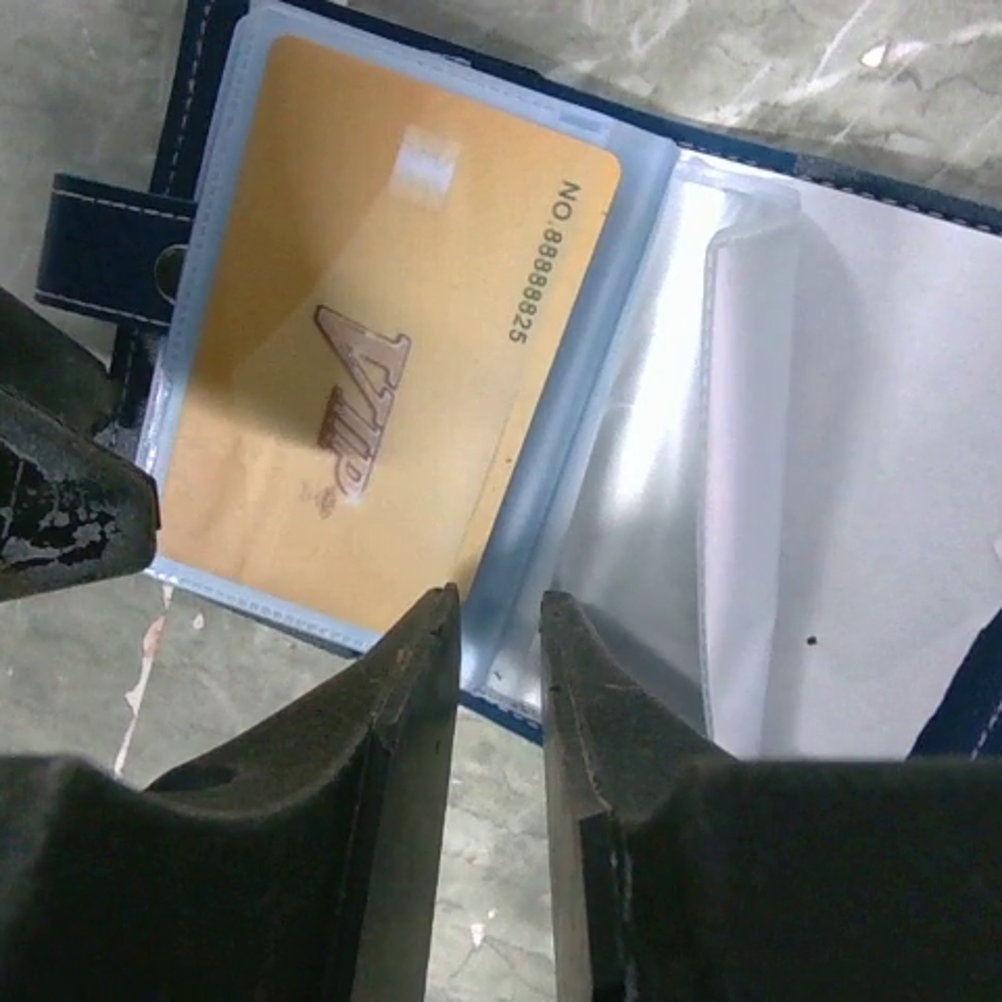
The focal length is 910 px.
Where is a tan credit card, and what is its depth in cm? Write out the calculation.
Location: (420, 203)
Opposite edges: (272, 593), (452, 94)
Apparent size = √((452 − 272)² + (593 − 94)²) = 530 px
Actual size ≈ 8.5 cm
Depth = focal length × actual size ÷ apparent size = 910 × 8.5 ÷ 530 = 14.6 cm
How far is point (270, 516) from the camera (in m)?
0.152
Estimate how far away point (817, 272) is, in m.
0.132
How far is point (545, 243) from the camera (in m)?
0.135
